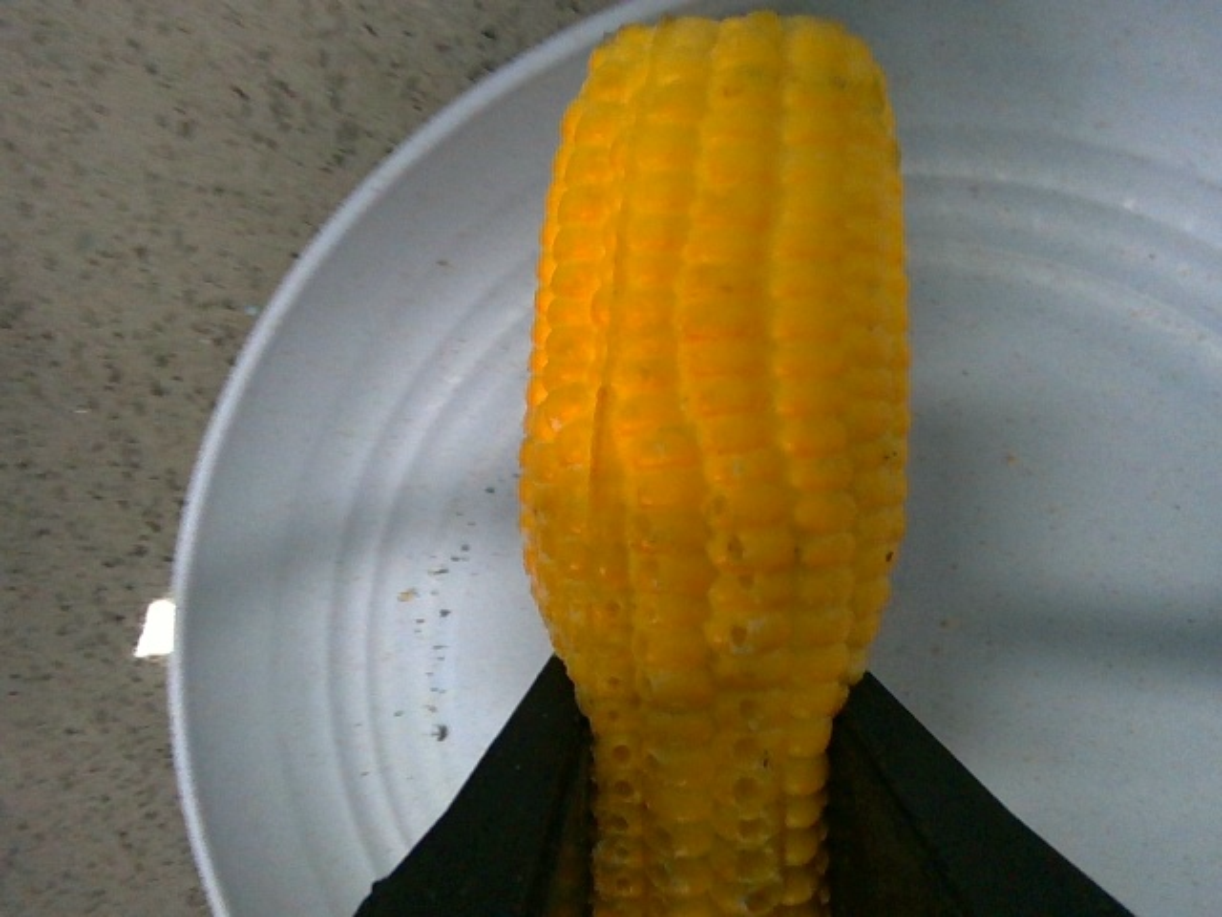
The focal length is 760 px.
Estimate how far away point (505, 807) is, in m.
0.067
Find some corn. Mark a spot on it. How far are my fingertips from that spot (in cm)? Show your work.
Where the fingertips would meet: pixel (671, 638), depth ~ 10.0 cm
Corn: pixel (715, 447), depth ~ 7.1 cm
Ahead = object depth - fingertip depth = 7.1 - 10.0 = -2.9 cm
Right of the fingertips ~ 0.2 cm
Down from the fingertips ~ -2.4 cm
Total distance = sqrt(ahead**2 + right**2 + down**2) = sqrt((-2.9)**2 + 0.2**2 + (-2.4)**2) = 3.8 cm
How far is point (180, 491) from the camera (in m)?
0.151
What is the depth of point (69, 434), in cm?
15.5
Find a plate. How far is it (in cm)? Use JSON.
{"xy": [363, 644], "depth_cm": 13.6}
